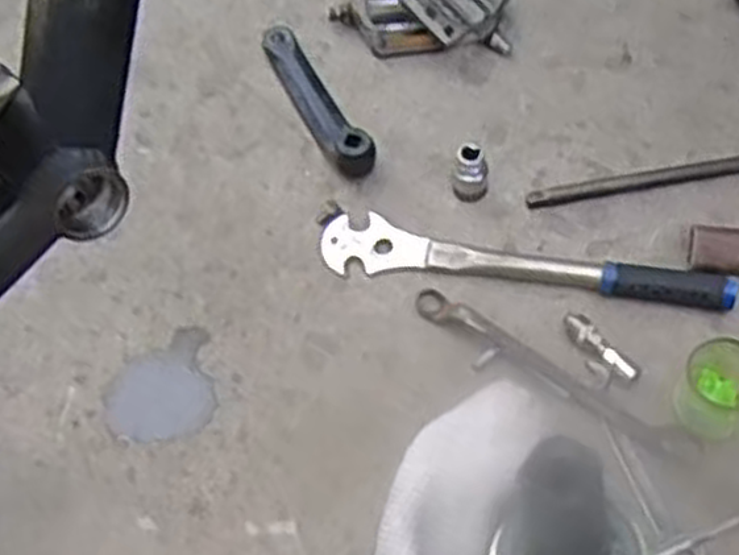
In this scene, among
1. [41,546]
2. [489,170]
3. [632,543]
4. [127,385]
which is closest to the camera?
[632,543]

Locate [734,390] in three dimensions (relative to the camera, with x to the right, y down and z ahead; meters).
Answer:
(0.287, 0.089, 0.747)

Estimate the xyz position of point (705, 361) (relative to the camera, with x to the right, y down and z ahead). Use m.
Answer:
(0.266, 0.066, 0.756)

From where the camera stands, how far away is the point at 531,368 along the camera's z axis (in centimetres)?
78.6

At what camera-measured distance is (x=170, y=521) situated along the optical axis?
747 millimetres

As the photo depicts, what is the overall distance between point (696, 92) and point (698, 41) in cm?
6.9

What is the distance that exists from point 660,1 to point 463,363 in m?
0.48

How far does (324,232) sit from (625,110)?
1.046ft

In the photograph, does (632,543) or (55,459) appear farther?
(55,459)

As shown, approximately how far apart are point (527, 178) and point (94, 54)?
0.48m

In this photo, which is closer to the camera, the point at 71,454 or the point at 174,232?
the point at 71,454

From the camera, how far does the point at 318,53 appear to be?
100.3 cm

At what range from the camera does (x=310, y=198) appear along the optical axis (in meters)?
0.90

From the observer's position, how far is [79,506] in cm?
75.4

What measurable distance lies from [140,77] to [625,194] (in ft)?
1.56

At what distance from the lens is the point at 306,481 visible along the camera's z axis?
29.80 inches

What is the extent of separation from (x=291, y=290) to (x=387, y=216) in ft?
0.35

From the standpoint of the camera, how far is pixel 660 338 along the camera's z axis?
79.7cm

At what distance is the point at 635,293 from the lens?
2.655ft

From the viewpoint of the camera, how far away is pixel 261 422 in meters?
0.79

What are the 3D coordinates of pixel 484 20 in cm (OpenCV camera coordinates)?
(11.5, -25.4, 98.7)

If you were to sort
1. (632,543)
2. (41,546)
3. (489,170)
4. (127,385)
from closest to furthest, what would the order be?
(632,543) < (41,546) < (127,385) < (489,170)

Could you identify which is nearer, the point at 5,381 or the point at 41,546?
the point at 41,546
